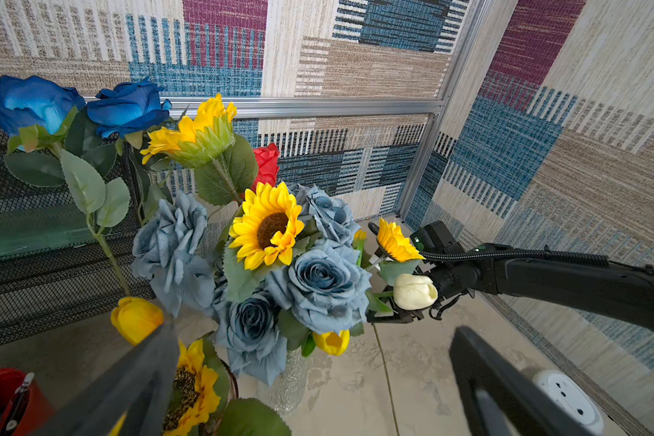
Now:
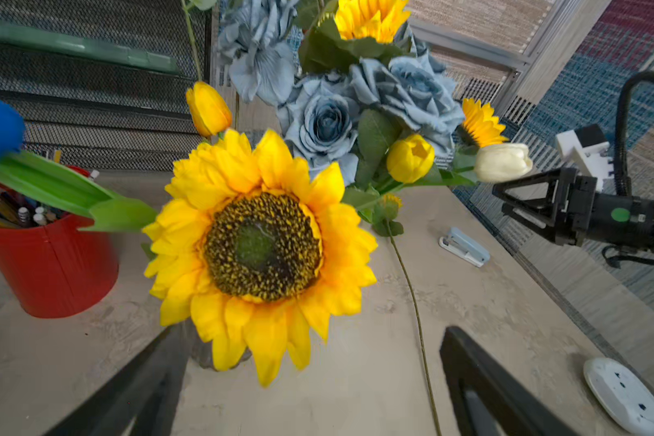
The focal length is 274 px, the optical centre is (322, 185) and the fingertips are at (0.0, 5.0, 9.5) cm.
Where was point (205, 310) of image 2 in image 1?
out of view
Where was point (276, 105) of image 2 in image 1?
[201, 309]
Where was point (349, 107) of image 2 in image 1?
[268, 305]
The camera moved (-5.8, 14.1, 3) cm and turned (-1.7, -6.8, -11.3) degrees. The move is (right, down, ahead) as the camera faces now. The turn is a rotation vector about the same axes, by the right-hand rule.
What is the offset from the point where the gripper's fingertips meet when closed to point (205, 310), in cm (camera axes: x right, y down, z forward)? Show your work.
In image 1: out of view, so can't triangulate
Depth by eye ≈ 11.7 cm
Right of the camera ≈ -5.0 cm
Down from the camera ≈ 5.0 cm
From the fingertips = (right, down, depth) - fingertips = (-5.0, 5.0, 11.7) - (0.0, 5.0, 9.5) = (-5.0, 0.0, 2.2) cm
Between the fingers? no
